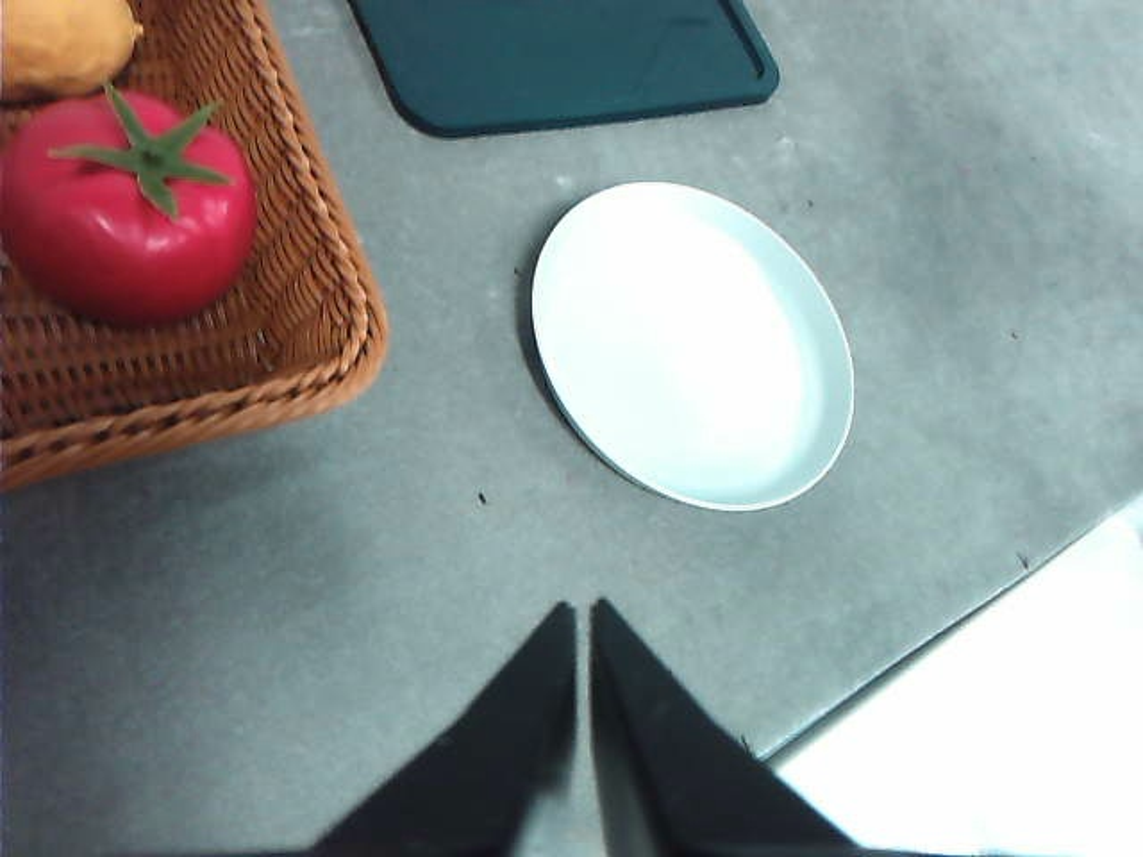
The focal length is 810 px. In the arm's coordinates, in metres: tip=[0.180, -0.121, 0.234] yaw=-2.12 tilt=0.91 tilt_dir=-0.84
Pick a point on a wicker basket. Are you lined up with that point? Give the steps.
Wicker basket: pixel (93, 393)
Going straight down, the gripper lands at: (390, 772)
Offset right in the image ≈ -0.125 m
Offset up in the image ≈ 0.124 m
Image right, in the arm's axes = (cos(yaw), sin(yaw)) = (cos(-2.12), sin(-2.12)) = (-0.522, -0.853)
Image up, in the arm's axes = (-sin(yaw), cos(yaw)) = (0.853, -0.522)
Move = offset right × image right + offset up × image up = -0.125 × (-0.522, -0.853) + 0.124 × (0.853, -0.522) = (0.171, 0.042) m
Target = tip + move = (0.180, -0.121) + (0.171, 0.042) = (0.351, -0.079) m
Distance to move = √(0.171² + 0.042²) = 0.176 m
Lined up (within 0.02 m)? 0.176 ≥ 0.02, so no
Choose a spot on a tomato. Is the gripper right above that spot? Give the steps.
Tomato: pixel (129, 209)
Going straight down, the gripper lands at: (390, 772)
Offset right in the image ≈ -0.113 m
Offset up in the image ≈ 0.156 m
Image right, in the arm's axes = (cos(yaw), sin(yaw)) = (cos(-2.12), sin(-2.12)) = (-0.522, -0.853)
Image up, in the arm's axes = (-sin(yaw), cos(yaw)) = (0.853, -0.522)
Move = offset right × image right + offset up × image up = -0.113 × (-0.522, -0.853) + 0.156 × (0.853, -0.522) = (0.192, 0.015) m
Target = tip + move = (0.180, -0.121) + (0.192, 0.015) = (0.372, -0.106) m
Distance to move = √(0.192² + 0.015²) = 0.193 m
Lined up (within 0.02 m)? 0.193 ≥ 0.02, so no
